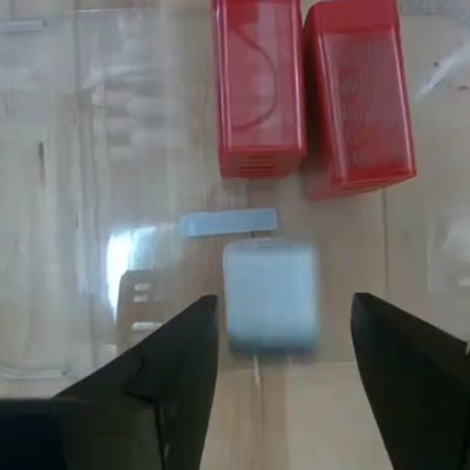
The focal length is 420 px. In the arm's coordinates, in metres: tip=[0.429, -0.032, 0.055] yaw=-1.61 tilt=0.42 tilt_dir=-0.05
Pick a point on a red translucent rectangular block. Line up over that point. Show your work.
Red translucent rectangular block: pixel (263, 139)
Spot straight below the gripper: (277, 298)
Offset right in the image ≈ -0.006 m
Offset up in the image ≈ 0.050 m
Image right, in the arm's axes = (cos(yaw), sin(yaw)) = (cos(-1.61), sin(-1.61)) = (-0.039, -0.999)
Image up, in the arm's axes = (-sin(yaw), cos(yaw)) = (0.999, -0.039)
Move = offset right × image right + offset up × image up = -0.006 × (-0.039, -0.999) + 0.050 × (0.999, -0.039) = (0.050, 0.004) m
New position = tip + move = (0.429, -0.032) + (0.050, 0.004) = (0.479, -0.028) m
Length of the move = √(0.050² + 0.004²) = 0.050 m
Already lined up (within 0.02 m)? 0.050 ≥ 0.02, so no
